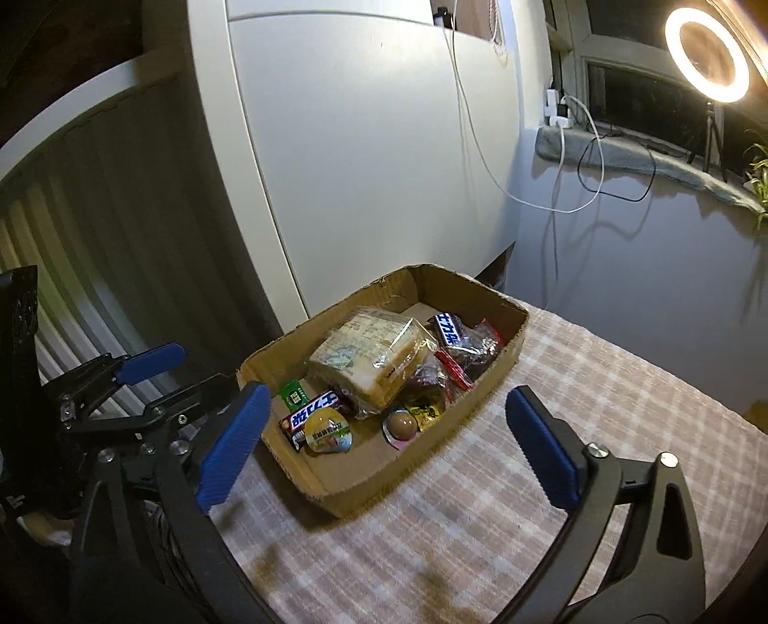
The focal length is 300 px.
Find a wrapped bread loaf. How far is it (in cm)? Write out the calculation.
Pixel: (369, 355)
Edges: (341, 390), (404, 315)
Size in the image = √((404 − 341)² + (390 − 315)²) = 98 px
True size ≈ 8.9 cm
Depth = focal length × true size / size in the image = 300 × 8.9 / 98 = 27.2 cm
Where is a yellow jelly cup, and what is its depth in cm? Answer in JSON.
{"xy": [329, 429], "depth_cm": 23.9}
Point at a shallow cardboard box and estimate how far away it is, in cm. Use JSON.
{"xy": [508, 346], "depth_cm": 23.8}
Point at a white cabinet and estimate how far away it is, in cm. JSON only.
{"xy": [360, 168], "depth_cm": 33.1}
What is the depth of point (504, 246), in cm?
71.6
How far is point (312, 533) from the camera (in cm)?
18.3
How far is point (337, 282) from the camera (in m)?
0.377
